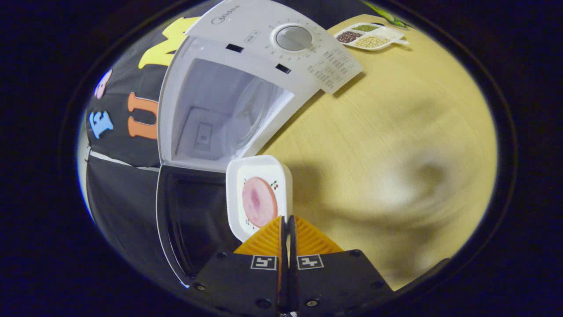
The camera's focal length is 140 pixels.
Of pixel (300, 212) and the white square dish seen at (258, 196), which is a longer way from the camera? The more distant is pixel (300, 212).
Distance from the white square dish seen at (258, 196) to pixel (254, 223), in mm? Best guess: 52 millimeters.
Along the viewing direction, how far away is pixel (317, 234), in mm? 99 millimeters or so.
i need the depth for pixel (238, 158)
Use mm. Pixel (238, 158) sits about 360 millimeters away.
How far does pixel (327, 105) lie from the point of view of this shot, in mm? Looks like 217 millimeters.
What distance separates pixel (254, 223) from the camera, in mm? It's about 189 millimeters away.
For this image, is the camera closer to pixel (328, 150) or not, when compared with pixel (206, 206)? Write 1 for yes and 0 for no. 1
